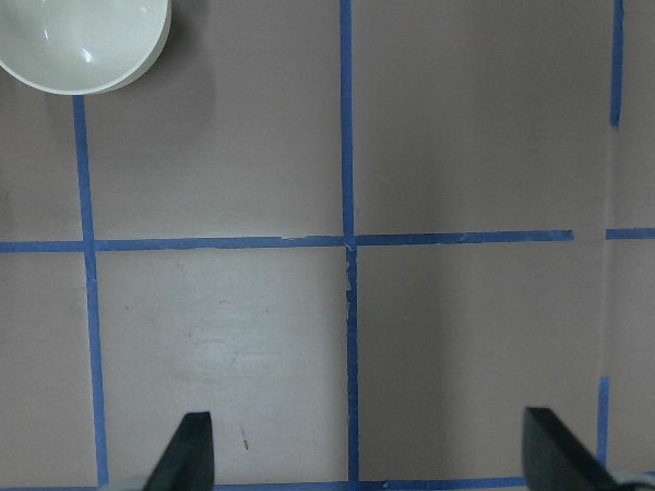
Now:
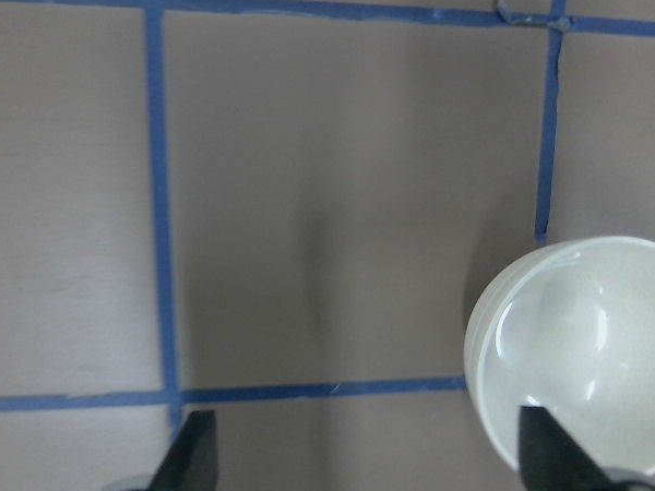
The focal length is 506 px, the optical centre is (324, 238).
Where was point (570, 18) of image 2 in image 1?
out of view
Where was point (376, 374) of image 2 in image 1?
[494, 227]
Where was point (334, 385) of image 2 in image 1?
[464, 235]
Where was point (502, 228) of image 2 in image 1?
[587, 119]
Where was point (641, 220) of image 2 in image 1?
out of view
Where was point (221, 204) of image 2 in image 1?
[386, 104]
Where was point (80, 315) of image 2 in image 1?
[294, 181]
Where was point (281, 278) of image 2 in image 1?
[426, 156]
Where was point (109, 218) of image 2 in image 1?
[314, 115]
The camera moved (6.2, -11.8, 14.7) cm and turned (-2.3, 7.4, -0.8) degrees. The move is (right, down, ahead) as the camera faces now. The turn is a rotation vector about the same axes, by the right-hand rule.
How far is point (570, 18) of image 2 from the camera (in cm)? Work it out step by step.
In image 1: out of view, so can't triangulate
Estimated depth ≈ 32.0 cm
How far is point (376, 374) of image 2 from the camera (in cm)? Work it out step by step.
In image 1: (494, 227)
Lens distortion: small
Corrected for the turn = (494, 227) rotated by (2.3, -7.4, 0.8) degrees = (424, 209)
Shift in y = 209 − 374 = -165 px
Pixels from centre = 209 − 238 = -29 px
Depth = (focal length × move down − pixels from centre × move ahead) / shift = (506 × (-11.8) − (-29) × 14.7) / (-165) = (-5970.8 − (-426.3)) / (-165) = -5544.5 / (-165) = 33.6 cm
